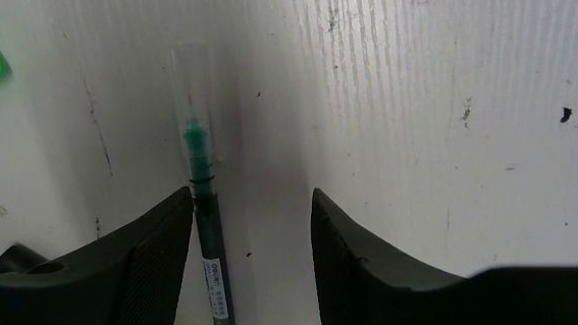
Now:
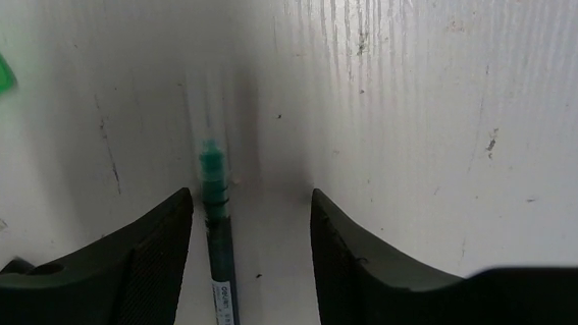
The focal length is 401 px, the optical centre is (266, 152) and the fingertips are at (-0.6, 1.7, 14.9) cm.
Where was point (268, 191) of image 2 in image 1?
[253, 169]
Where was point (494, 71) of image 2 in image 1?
[462, 42]
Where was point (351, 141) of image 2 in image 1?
[328, 115]
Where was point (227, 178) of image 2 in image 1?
[211, 156]
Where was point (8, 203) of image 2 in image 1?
[8, 190]
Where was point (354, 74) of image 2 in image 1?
[327, 51]
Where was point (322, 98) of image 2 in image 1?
[298, 75]
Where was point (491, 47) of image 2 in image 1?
[457, 18]
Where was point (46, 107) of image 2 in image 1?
[40, 94]
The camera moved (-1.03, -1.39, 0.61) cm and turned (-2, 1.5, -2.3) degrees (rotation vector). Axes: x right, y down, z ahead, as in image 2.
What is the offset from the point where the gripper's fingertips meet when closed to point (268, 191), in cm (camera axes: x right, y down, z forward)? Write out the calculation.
Match in image 1: (253, 169)
Lens distortion: small
Without the rotation = (253, 169) rotated by (2, -1.5, 2.3) degrees = (242, 154)
Shift in y = 154 − 191 = -37 px
Pixels from centre = 154 − 152 = 2 px
Depth = (focal length × move down − pixels from centre × move ahead) / shift = (401 × (-1.39) − 2 × 0.61) / (-37) = (-557.39 − 1.22) / (-37) = -558.61 / (-37) = 15.1 cm
Right of the camera = (x − centre x) × depth / focal length = (268 − 266) × 15.1 / 401 = 0.1 cm
Down from the camera = (y − centre y) × depth / focal length = (191 − 152) × 15.1 / 401 = 1.5 cm
Offset = (right, down, depth) − fingertips = (0.1, 1.5, 15.1) − (-0.6, 1.7, 14.9) = (0.7, -0.2, 0.2) cm
Would the fingertips close on that exact spot? yes
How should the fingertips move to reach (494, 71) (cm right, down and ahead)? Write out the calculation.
Match in image 1: (462, 42)
Lens distortion: small
Without the rotation = (462, 42) rotated by (2, -1.5, 2.3) degrees = (456, 36)
Shift in x = 456 − 494 = -38 px
Pixels from centre = 456 − 266 = 190 px
Depth = (focal length × move right − pixels from centre × move ahead) / shift = (401 × (-1.03) − 190 × 0.61) / (-38) = (-413.03 − 115.9) / (-38) = -528.93 / (-38) = 13.9 cm
Right of the camera = (x − centre x) × depth / focal length = (494 − 266) × 13.9 / 401 = 7.9 cm
Down from the camera = (y − centre y) × depth / focal length = (71 − 152) × 13.9 / 401 = -2.8 cm
Offset = (right, down, depth) − fingertips = (7.9, -2.8, 13.9) − (-0.6, 1.7, 14.9) = (8.5, -4.5, -1.0) cm
Would the fingertips close on that exact spot? no
